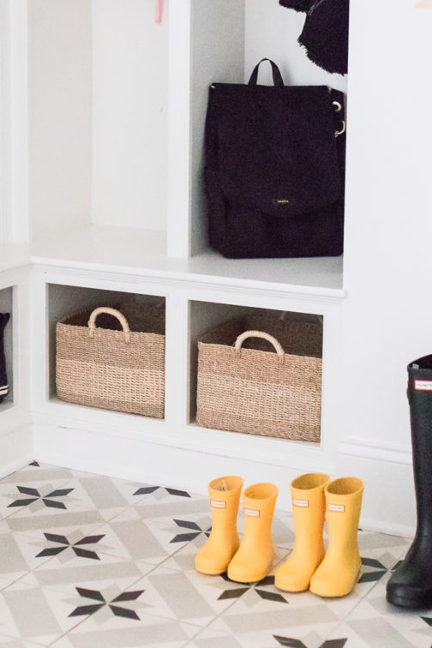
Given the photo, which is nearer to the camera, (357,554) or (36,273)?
(357,554)

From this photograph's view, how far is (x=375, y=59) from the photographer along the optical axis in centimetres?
277

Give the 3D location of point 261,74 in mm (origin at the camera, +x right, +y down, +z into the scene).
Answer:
(125, -680, 3434)

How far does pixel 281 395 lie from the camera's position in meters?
3.10

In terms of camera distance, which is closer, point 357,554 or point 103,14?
point 357,554

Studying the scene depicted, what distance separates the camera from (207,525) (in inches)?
118

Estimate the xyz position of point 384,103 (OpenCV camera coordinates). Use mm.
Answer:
(370, -483, 2782)

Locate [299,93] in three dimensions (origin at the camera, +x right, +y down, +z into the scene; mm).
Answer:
(217, -593, 3250)

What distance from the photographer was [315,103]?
3237 millimetres

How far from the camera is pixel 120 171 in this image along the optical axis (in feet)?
11.9

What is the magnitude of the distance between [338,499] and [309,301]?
1.67 ft

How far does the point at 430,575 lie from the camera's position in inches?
103

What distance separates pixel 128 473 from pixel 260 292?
0.60 metres

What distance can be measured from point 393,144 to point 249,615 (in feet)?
3.40

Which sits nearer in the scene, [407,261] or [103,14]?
[407,261]

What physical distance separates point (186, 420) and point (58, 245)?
0.60 m

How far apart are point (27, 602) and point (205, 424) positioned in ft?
2.52

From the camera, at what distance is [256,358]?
3084 mm

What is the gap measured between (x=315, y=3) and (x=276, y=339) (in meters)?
0.82

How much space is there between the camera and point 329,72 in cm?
314

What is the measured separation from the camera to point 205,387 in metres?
3.18
